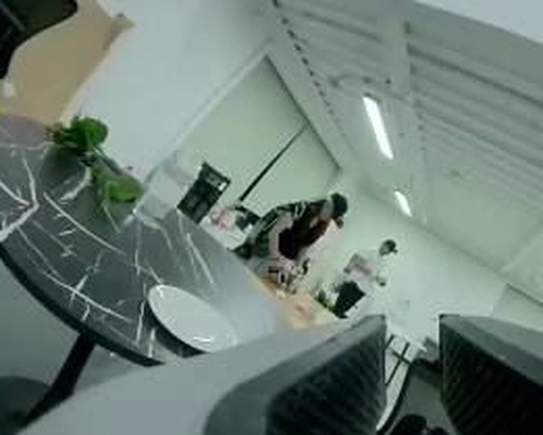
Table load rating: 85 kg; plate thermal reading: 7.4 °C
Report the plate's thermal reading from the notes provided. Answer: The plate's thermal reading is 7.4 °C.
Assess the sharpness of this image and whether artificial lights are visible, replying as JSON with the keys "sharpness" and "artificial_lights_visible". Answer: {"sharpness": "soft", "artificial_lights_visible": true}
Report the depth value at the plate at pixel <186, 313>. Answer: About 0.54 meters.
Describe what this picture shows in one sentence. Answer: A tilted view from a gripper shows a dark, white-veined table with a plate and green leaves on it, while two people wearing caps stand in the white room behind.
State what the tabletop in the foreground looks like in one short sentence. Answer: It is a dark, marble-look surface with white veins.
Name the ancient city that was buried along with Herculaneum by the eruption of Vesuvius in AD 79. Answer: The city was Pompeii.
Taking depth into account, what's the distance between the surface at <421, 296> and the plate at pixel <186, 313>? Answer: About 5.95 meters.
